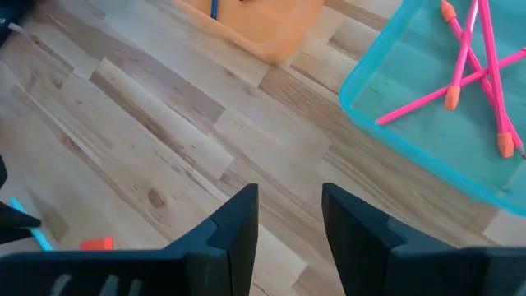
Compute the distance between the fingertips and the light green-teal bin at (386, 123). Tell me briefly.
Looks like 23.0 cm.

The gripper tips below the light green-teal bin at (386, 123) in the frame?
Yes.

